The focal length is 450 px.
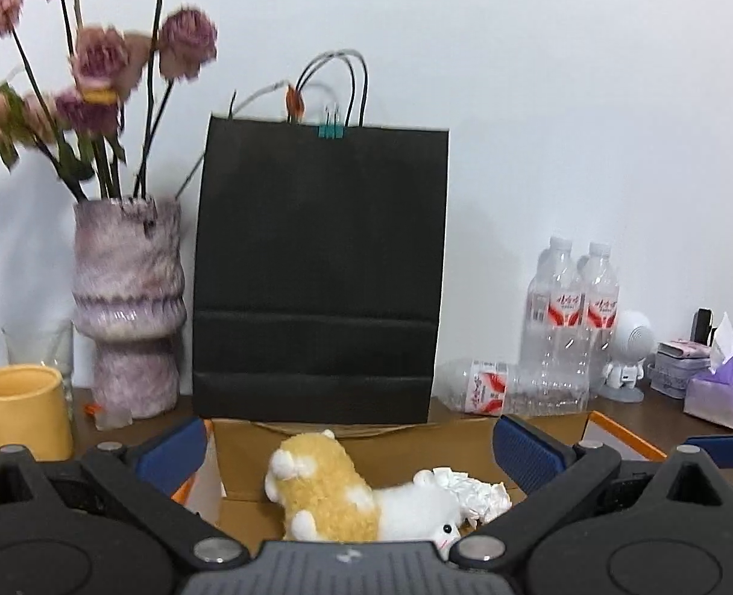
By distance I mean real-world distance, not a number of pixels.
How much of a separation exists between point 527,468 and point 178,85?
1.864 feet

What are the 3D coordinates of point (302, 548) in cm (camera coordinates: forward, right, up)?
(5.9, -0.9, -3.7)

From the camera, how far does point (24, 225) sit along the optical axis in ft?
1.596

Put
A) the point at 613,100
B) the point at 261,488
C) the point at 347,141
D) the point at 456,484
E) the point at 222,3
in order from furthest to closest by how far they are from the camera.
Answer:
the point at 613,100 → the point at 222,3 → the point at 347,141 → the point at 261,488 → the point at 456,484

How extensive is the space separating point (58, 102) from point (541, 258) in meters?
0.605

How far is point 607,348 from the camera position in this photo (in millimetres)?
598

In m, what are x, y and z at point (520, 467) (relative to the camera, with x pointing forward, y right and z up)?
(0.118, 0.045, -0.048)

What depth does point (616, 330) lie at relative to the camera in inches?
23.16

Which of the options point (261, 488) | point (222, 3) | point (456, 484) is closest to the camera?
point (456, 484)

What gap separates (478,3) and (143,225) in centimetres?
53.4

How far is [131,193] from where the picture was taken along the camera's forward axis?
43.4 cm

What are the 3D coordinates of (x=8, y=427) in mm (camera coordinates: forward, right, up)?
(277, -297, -107)

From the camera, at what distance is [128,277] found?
0.406m

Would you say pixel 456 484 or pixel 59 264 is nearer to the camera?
pixel 456 484

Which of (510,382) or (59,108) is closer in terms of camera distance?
(59,108)

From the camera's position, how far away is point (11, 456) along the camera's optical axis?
0.071m

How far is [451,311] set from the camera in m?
0.597

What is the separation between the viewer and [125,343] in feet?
1.400

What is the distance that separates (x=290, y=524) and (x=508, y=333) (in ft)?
1.508

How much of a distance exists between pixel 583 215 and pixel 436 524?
1.700 ft

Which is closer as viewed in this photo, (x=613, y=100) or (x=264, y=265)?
(x=264, y=265)

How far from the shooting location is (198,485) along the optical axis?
0.802 ft

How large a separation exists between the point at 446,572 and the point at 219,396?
418mm
